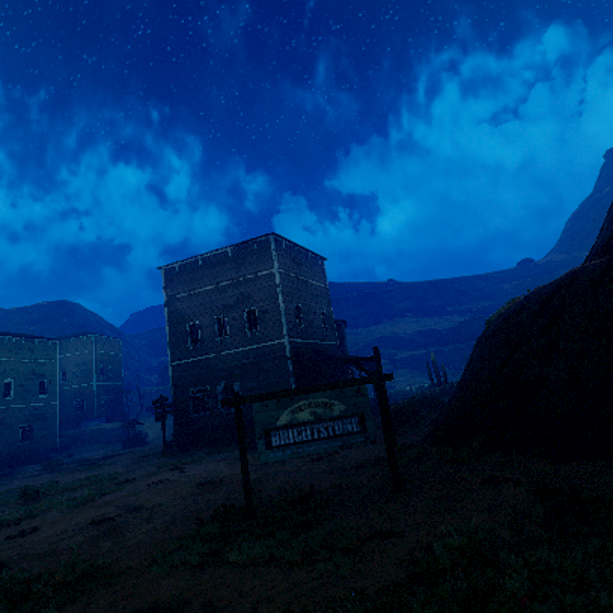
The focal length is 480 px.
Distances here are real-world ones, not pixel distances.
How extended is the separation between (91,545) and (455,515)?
262 inches

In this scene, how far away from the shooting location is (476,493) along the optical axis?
8.24m

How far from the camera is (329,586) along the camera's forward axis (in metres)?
5.76

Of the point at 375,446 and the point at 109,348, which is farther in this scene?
the point at 109,348

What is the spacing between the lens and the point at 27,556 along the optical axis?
31.0 ft

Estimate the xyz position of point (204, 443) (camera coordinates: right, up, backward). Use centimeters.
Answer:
(-585, -759, -2826)

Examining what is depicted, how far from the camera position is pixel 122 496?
14958mm

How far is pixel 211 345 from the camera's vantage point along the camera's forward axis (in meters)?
28.6

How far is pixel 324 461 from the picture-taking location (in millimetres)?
14880

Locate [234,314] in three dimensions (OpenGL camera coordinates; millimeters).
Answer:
(-4254, -335, -28148)

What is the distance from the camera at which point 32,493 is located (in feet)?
62.9

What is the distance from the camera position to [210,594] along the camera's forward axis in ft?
20.0

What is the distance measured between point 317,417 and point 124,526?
15.8ft

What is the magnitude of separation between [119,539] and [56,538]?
6.70 ft

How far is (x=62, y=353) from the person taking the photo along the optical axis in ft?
202

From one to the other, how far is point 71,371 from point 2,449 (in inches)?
810

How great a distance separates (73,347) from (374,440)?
60373 mm

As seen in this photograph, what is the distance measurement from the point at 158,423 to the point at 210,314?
32.6 meters

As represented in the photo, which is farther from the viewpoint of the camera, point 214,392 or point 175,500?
point 214,392

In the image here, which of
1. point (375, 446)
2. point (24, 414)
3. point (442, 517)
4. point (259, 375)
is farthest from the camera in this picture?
point (24, 414)

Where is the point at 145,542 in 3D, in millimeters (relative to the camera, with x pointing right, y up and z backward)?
(-2878, -4129, -9063)

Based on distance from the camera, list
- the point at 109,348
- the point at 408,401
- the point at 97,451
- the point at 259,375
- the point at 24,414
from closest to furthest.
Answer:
the point at 408,401 → the point at 259,375 → the point at 24,414 → the point at 97,451 → the point at 109,348

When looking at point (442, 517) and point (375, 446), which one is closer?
point (442, 517)
